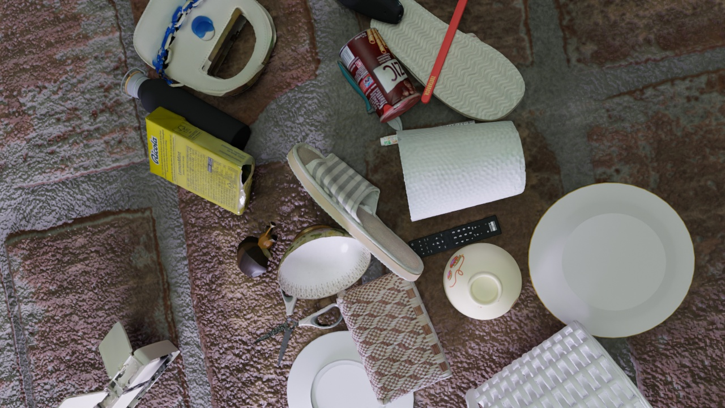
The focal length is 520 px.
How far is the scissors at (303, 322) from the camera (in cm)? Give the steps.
Opposite edges: (253, 343), (342, 316)
True size parallel to the image plane ≈ 15.1 cm
Size in the image = √((342 − 253)² + (343 − 316)²) = 93 px
Depth = focal length × true size / size in the image = 520 × 15.1 / 93 = 84.4 cm
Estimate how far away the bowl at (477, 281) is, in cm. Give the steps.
Opposite edges: (443, 281), (522, 281)
True size parallel to the image plane ≈ 11.6 cm
Size in the image = 522 − 443 = 79 px
Depth = focal length × true size / size in the image = 520 × 11.6 / 79 = 76.4 cm
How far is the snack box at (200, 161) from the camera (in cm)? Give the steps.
Opposite edges: (146, 132), (251, 186)
True size parallel to the image plane ≈ 18.7 cm
Size in the image = √((251 − 146)² + (186 − 132)²) = 118 px
Depth = focal length × true size / size in the image = 520 × 18.7 / 118 = 82.4 cm
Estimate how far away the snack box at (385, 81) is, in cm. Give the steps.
Opposite edges: (351, 39), (403, 113)
True size parallel to the image plane ≈ 13.4 cm
Size in the image = √((403 − 351)² + (113 − 39)²) = 90 px
Depth = focal length × true size / size in the image = 520 × 13.4 / 90 = 77.4 cm
